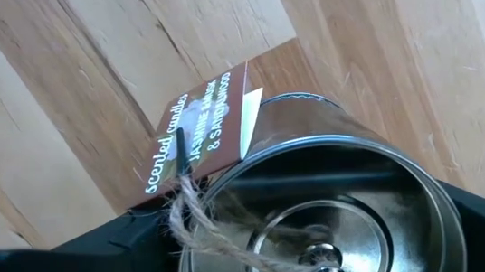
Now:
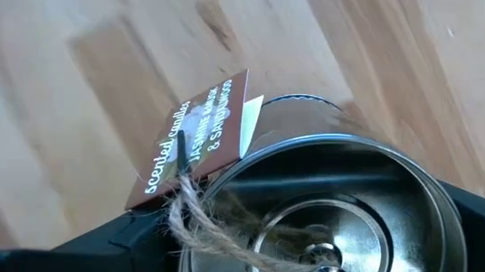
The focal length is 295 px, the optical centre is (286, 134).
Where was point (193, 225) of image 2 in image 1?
on the gripper
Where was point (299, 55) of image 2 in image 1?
out of view
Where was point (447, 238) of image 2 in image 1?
on the gripper
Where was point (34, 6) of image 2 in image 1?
out of view
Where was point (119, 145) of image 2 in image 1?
[26, 91]
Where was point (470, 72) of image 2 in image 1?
[424, 8]
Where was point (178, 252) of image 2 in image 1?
on the gripper
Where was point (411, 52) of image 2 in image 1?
out of view
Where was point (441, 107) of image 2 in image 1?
[392, 46]
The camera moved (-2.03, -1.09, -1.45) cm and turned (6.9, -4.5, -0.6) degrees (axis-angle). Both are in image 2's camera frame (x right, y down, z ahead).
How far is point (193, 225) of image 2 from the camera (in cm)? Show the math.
Same point in image 1: it moves with the camera, so can't triangulate
Estimated depth ≈ 6.9 cm
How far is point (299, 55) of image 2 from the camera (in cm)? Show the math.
Same point in image 1: out of view, so can't triangulate
Estimated depth ≈ 16.5 cm
